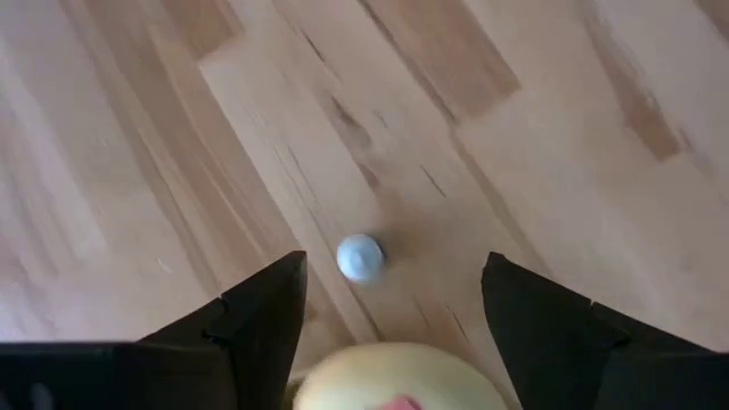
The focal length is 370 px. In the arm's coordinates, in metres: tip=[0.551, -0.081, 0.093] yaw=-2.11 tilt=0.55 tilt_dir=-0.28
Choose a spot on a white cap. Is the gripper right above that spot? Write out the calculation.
White cap: pixel (359, 256)
Where the gripper would land: (411, 274)
Error right in the picture ≈ -0.019 m
Error up in the picture ≈ 0.006 m
Picture right, in the arm's axes = (cos(yaw), sin(yaw)) = (cos(-2.11), sin(-2.11)) = (-0.513, -0.858)
Picture up, in the arm's axes = (-sin(yaw), cos(yaw)) = (0.858, -0.513)
Move = error right × picture right + error up × picture up = -0.019 × (-0.513, -0.858) + 0.006 × (0.858, -0.513) = (0.015, 0.013) m
Goal = tip + move = (0.551, -0.081) + (0.015, 0.013) = (0.566, -0.068) m
Length of the move = √(0.015² + 0.013²) = 0.01985 m
Lined up (within 0.02 m)? 0.01985 < 0.02, so yes
